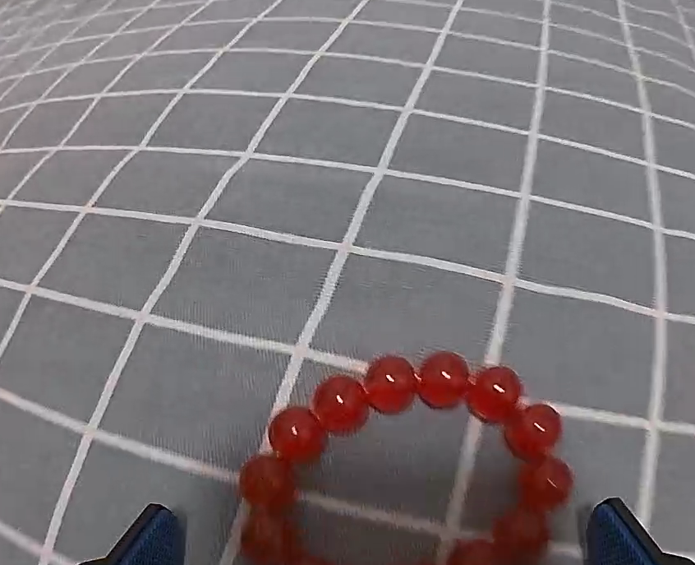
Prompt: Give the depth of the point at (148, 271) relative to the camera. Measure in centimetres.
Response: The range from the camera to the point at (148, 271) is 15.4 cm.

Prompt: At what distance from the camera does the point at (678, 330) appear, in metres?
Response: From the viewpoint of this photo, the point at (678, 330) is 0.131 m away.

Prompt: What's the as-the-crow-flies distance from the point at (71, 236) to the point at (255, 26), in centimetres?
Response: The real-world distance between the point at (71, 236) and the point at (255, 26) is approximately 15.3 cm.

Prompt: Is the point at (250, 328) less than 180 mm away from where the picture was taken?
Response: yes

